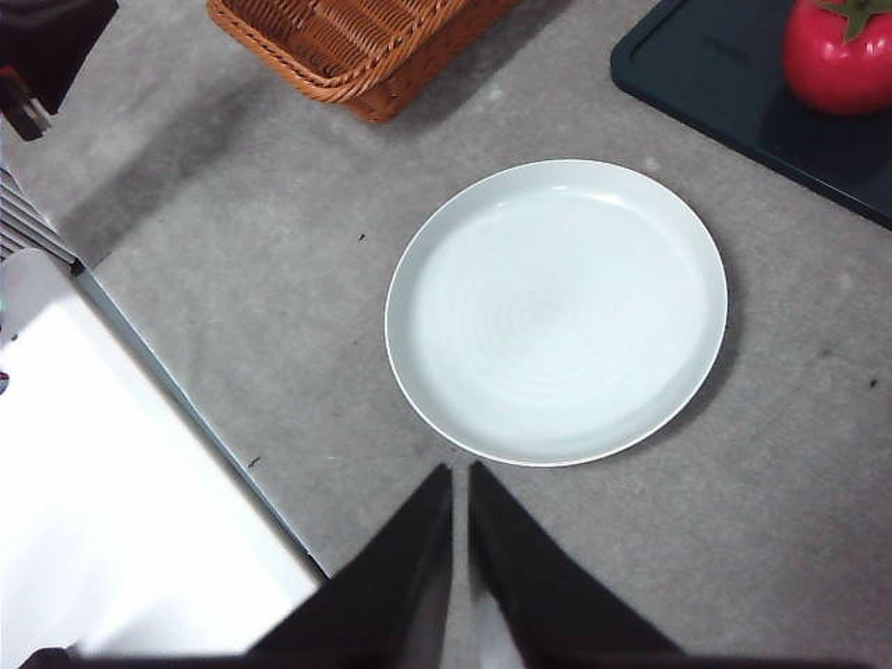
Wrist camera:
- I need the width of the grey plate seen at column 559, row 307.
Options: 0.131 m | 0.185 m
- 0.185 m
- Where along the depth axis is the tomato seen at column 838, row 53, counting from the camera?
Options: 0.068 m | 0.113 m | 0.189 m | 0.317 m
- 0.317 m
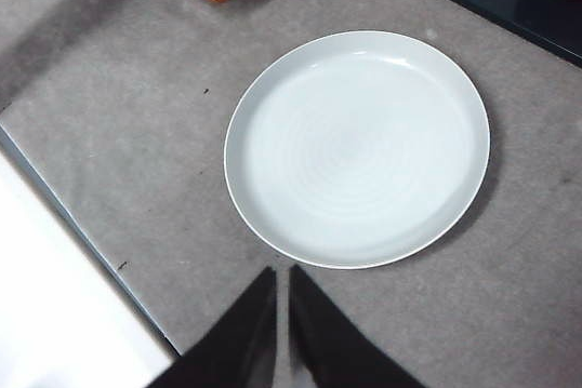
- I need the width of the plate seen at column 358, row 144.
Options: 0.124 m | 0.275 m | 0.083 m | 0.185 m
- 0.185 m
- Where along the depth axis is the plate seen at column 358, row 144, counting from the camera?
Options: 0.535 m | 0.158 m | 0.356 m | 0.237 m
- 0.356 m
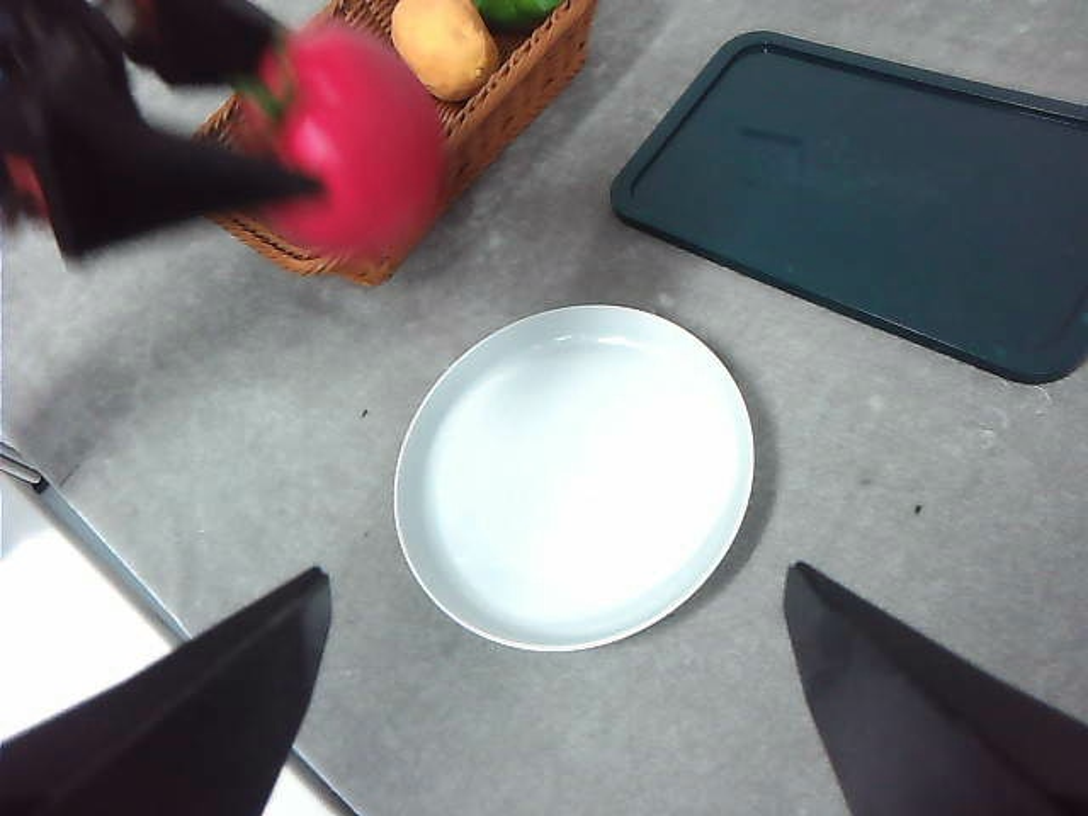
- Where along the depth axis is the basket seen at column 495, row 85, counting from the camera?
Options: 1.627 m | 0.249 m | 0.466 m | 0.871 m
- 0.466 m
